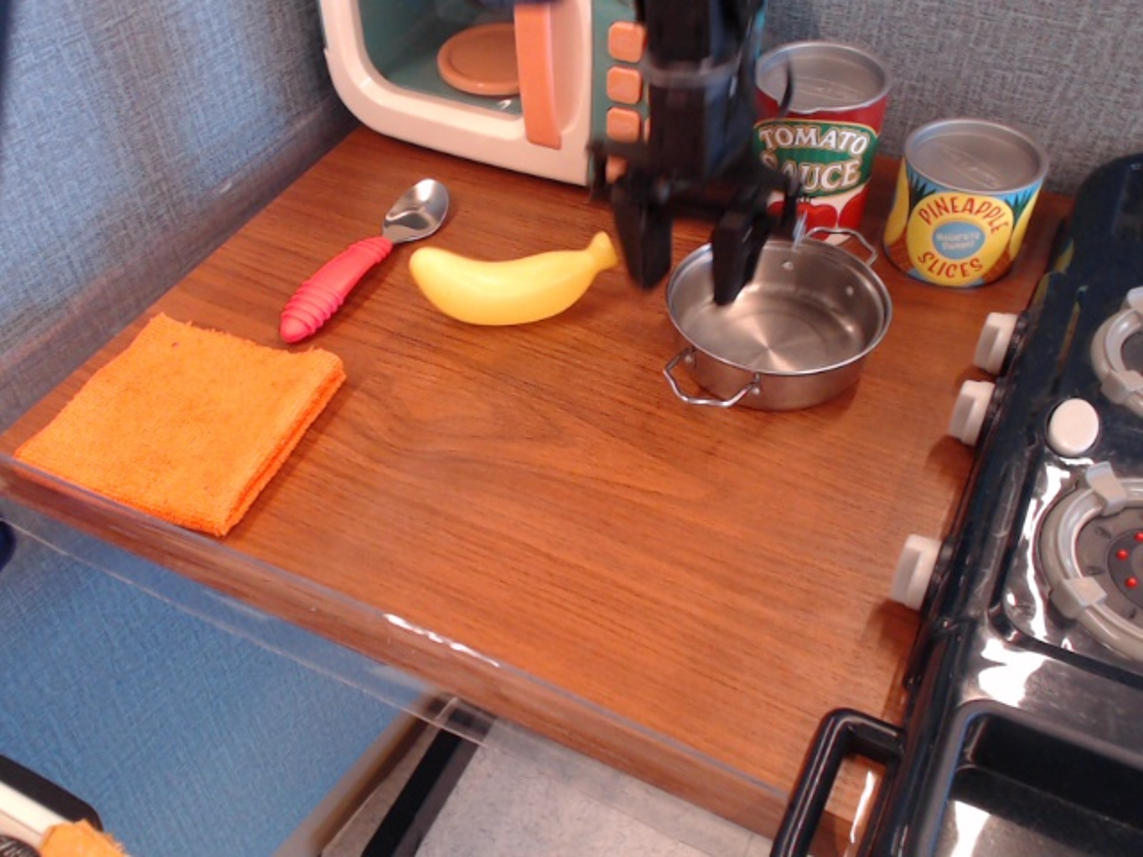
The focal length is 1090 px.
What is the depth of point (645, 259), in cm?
49.6
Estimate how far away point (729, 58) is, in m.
0.426
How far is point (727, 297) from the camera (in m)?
0.479
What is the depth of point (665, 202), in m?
0.478
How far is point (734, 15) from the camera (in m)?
0.415
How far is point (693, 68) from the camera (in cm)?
42.1
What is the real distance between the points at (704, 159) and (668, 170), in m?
0.017
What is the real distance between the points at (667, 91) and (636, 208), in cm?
5.6
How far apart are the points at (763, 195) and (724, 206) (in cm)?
1.8
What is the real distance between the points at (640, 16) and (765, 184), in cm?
8.3
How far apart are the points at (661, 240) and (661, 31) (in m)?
0.107
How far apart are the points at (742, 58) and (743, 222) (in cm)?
6.6
